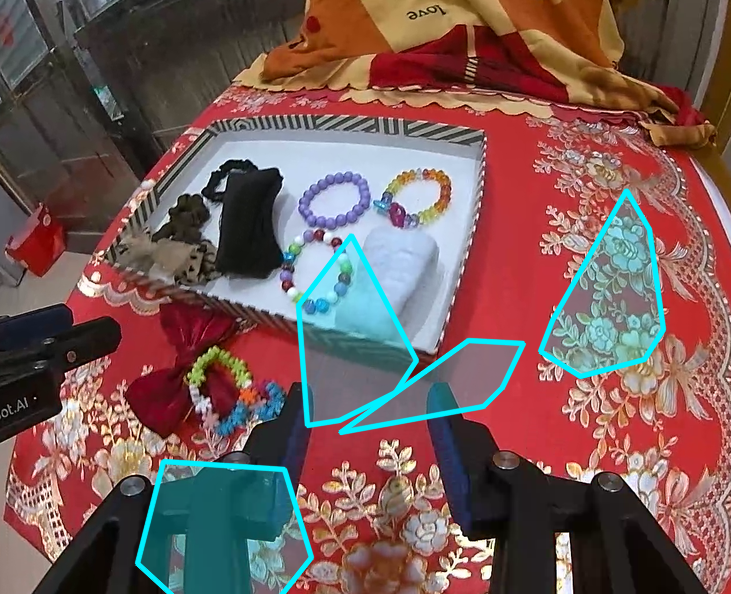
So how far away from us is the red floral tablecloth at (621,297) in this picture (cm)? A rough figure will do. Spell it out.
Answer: Twenty-three centimetres.
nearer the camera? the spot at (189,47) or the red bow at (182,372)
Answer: The red bow at (182,372).
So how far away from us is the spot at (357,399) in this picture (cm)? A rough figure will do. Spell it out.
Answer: Twenty-three centimetres.
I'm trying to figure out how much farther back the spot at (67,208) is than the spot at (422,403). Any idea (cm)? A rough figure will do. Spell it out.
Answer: One hundred thirty-one centimetres.
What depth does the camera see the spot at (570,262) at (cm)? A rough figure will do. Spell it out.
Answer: Twenty-six centimetres.
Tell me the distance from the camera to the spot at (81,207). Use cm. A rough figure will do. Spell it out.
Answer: One hundred forty-six centimetres.
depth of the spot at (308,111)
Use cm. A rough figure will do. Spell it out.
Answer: Forty-three centimetres.
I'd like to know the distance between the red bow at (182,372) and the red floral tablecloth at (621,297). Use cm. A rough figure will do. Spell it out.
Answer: Thirty-four centimetres.
